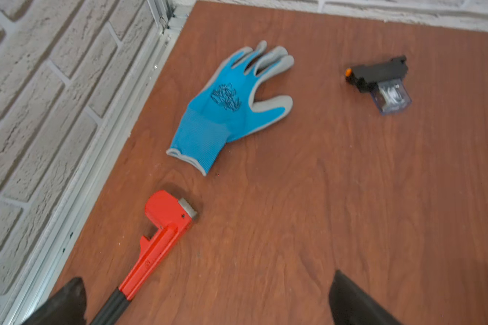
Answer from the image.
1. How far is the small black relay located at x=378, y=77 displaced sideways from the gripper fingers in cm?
right 22.4
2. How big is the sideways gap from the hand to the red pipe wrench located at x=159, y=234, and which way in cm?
left 5.8
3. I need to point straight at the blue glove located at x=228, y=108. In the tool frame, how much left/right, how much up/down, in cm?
right 2.6, down 3.0
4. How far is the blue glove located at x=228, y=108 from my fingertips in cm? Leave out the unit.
27.6
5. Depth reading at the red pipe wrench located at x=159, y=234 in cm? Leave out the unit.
28.4
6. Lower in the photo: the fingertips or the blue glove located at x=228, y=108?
the fingertips
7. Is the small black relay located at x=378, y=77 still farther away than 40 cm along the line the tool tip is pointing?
no
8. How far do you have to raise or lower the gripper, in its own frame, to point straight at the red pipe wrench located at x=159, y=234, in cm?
down 12.8
